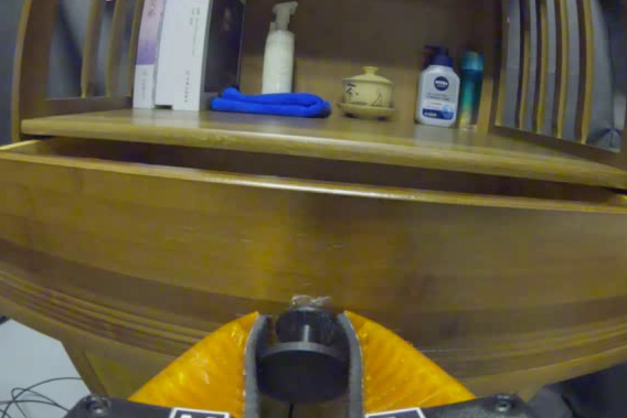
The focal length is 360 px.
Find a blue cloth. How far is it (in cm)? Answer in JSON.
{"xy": [290, 104], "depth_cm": 41.5}
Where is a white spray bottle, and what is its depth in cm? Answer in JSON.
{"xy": [280, 38], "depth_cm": 48.9}
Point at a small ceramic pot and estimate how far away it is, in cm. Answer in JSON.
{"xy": [364, 87], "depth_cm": 46.4}
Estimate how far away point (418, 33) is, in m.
0.51
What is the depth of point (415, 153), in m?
0.21
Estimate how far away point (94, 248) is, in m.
0.14
